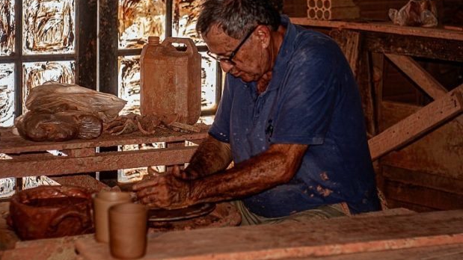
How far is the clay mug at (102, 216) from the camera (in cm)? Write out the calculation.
Opposite edges: (126, 192), (97, 241)
Real size ≈ 20.2 cm
Apparent size = sqrt((126 - 97)^2 + (241 - 192)^2) = 57 px
Focal length ≈ 880 px
Distance from the camera = focal length * real size / apparent size = 880 * 20.2 / 57 = 311.9 cm
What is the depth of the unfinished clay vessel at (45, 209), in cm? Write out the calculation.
Opposite edges: (7, 216), (92, 209)
Real size ≈ 34.1 cm
Apparent size = sqrt((92 - 7)^2 + (216 - 209)^2) = 85 px
Distance from the camera = focal length * real size / apparent size = 880 * 34.1 / 85 = 353.0 cm
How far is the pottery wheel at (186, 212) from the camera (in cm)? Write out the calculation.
Opposite edges: (148, 217), (214, 209)
Real size ≈ 28.6 cm
Apparent size = sqrt((214 - 148)^2 + (217 - 209)^2) = 66 px
Distance from the camera = focal length * real size / apparent size = 880 * 28.6 / 66 = 381.3 cm
